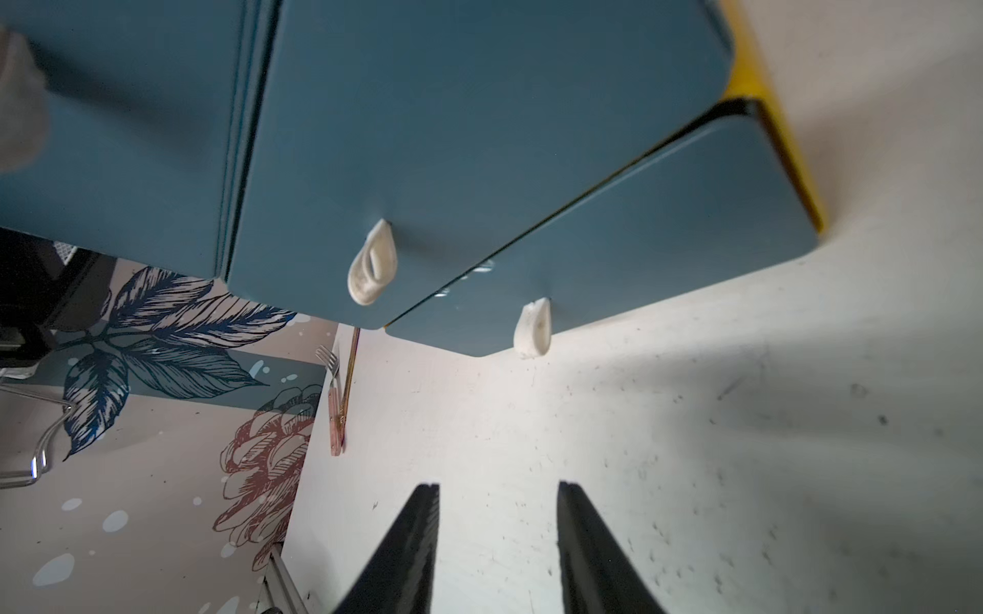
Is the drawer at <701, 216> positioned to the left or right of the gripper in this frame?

The answer is right.

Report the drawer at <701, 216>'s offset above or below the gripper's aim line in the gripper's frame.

It's 6.5 cm up.

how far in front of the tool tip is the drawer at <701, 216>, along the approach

3.7 cm along the approach axis.

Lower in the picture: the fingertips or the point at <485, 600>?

In the picture, the point at <485, 600> appears lower than the fingertips.

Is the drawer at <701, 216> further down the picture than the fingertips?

No.

